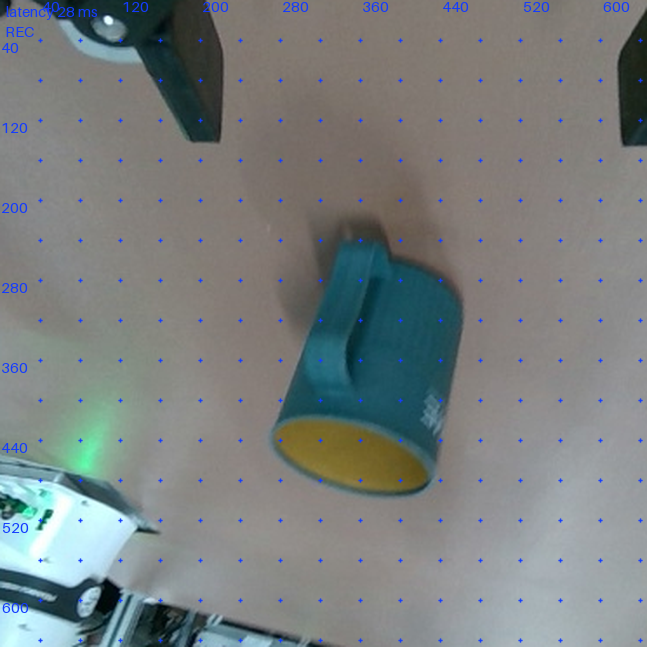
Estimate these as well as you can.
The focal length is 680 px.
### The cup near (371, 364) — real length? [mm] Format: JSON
{"estimate_mm": 118}

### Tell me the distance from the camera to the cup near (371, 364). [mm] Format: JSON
{"estimate_mm": 299}

